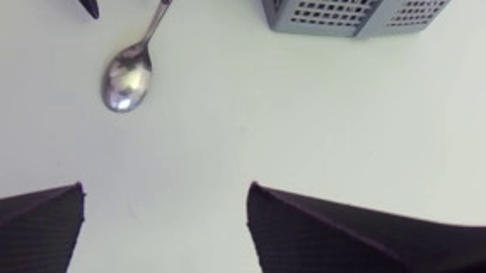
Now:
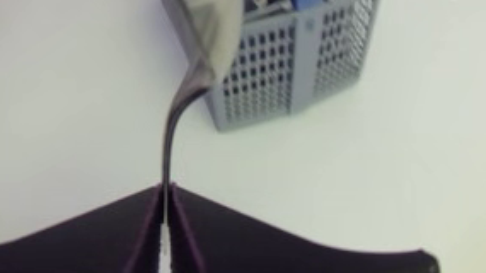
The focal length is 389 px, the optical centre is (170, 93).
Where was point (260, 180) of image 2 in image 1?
[313, 102]
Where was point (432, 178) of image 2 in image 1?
[475, 159]
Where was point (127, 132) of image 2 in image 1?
[156, 0]
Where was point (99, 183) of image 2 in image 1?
[109, 54]
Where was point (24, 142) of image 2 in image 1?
out of view
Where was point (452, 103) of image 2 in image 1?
out of view
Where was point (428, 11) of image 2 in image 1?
out of view
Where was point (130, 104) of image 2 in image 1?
out of view
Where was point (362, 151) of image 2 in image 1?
[418, 105]
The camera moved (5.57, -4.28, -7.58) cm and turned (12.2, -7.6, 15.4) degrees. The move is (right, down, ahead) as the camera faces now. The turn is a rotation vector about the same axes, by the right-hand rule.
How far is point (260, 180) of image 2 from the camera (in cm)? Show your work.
Match in image 1: (313, 102)
Lens distortion: too large to triangulate
Depth ≈ 29.4 cm
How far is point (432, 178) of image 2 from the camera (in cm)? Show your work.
Match in image 1: (475, 159)
Lens distortion: too large to triangulate
Depth ≈ 25.8 cm
